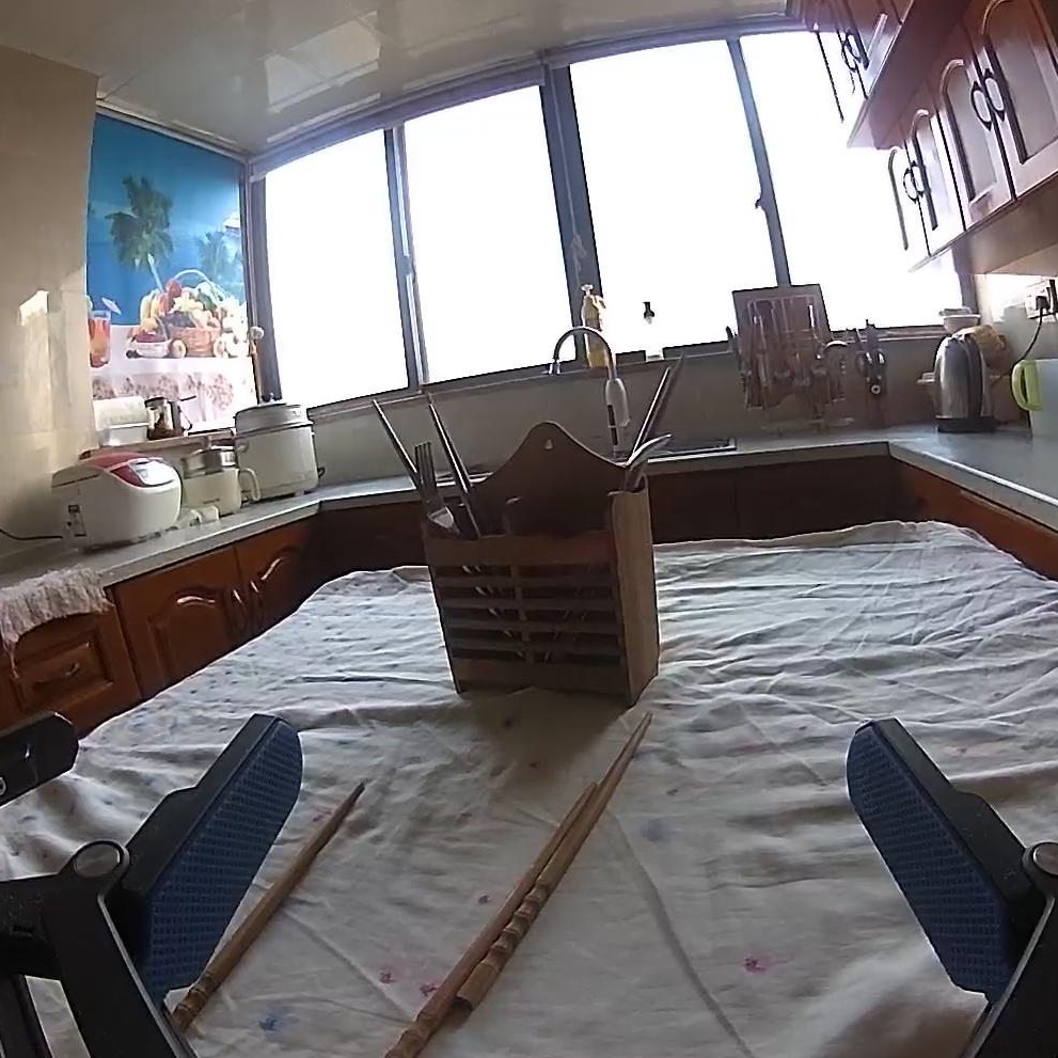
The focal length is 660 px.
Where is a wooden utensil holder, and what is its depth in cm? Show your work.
Position in the image: (530, 608)
Endpoints: (443, 633), (655, 590)
Size in the image = √((655 − 443)² + (633 − 590)²) = 216 px
True size ≈ 15.6 cm
Distance from the camera = focal length × true size ÷ size in the image = 660 × 15.6 ÷ 216 = 47.7 cm
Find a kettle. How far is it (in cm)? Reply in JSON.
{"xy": [962, 385], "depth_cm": 127.9}
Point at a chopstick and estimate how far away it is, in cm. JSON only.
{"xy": [291, 872], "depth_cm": 26.5}
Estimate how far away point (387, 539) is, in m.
1.636
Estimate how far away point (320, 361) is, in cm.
242.7
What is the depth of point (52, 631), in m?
0.856
